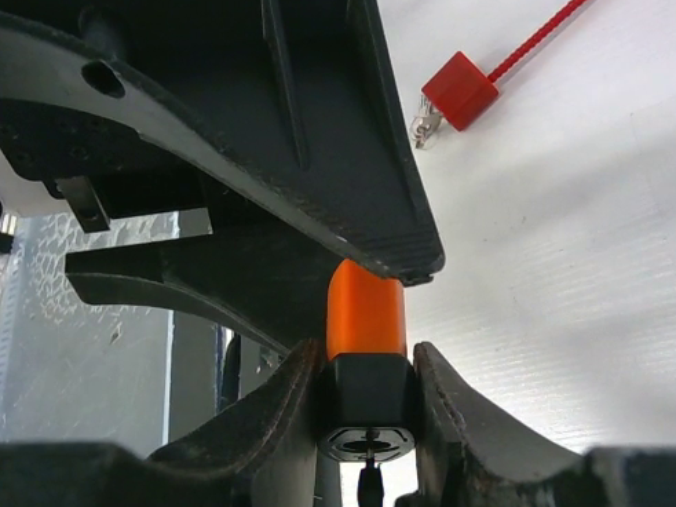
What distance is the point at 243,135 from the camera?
0.399 feet

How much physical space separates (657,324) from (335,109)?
0.172 metres

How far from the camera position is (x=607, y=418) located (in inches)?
8.53

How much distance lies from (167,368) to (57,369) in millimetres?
203

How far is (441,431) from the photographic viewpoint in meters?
0.083

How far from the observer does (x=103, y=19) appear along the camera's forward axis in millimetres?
127

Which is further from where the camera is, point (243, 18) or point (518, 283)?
point (518, 283)

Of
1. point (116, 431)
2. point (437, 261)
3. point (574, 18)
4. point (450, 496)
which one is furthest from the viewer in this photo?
point (116, 431)

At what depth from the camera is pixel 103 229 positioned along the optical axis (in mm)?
195

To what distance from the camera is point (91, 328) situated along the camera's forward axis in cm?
53.6

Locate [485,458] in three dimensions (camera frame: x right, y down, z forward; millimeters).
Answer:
(20, 27, 69)

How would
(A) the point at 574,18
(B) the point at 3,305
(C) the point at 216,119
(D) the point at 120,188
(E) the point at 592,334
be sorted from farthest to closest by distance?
(B) the point at 3,305 > (A) the point at 574,18 > (E) the point at 592,334 > (D) the point at 120,188 > (C) the point at 216,119

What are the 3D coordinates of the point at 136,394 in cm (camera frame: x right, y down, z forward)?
(-16.7, 11.8, 45.2)

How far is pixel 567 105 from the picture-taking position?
27.1cm

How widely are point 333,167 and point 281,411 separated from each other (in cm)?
5.3

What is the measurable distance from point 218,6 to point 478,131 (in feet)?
0.667

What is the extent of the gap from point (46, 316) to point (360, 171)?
0.605 metres

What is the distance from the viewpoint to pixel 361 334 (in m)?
0.119

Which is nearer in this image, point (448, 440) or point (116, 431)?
point (448, 440)

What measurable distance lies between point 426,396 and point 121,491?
75mm

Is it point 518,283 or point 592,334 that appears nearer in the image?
point 592,334

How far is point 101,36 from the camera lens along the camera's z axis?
0.126 m

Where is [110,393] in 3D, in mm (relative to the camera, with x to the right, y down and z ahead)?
(-200, 124, 480)
